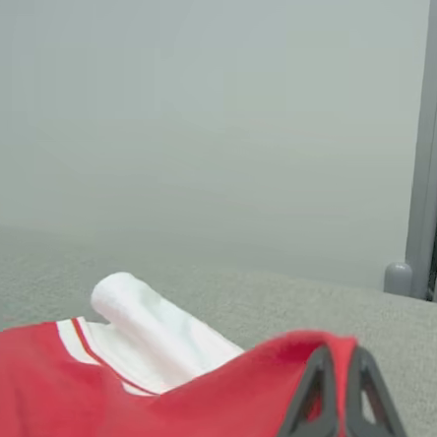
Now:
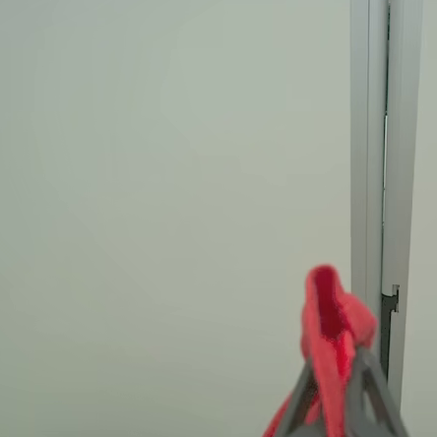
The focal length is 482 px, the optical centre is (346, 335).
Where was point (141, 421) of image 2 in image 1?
[187, 222]
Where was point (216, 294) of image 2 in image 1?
[271, 66]
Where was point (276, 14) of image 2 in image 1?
out of view
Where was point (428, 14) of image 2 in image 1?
out of view
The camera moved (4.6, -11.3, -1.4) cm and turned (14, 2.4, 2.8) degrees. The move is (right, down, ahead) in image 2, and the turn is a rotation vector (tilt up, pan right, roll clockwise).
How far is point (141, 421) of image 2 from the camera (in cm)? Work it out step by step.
Same point in image 1: (187, 222)
Lens distortion: small
With the camera's turn undone = (187, 222) rotated by (-14, -2.4, -2.8) degrees = (166, 349)
Shift in y = 349 - 421 = -72 px
Pixels from centre = 349 - 335 = 14 px
Depth = (focal length · move down - pixels from centre · move ahead) / shift = (482 · (-11.3) - 14 · (-1.4)) / (-72) = (-5446.6 - (-19.6)) / (-72) = -5427 / (-72) = 75.4 cm
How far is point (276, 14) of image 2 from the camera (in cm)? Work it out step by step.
Same point in image 1: out of view, so can't triangulate
Estimated depth ≈ 49.6 cm
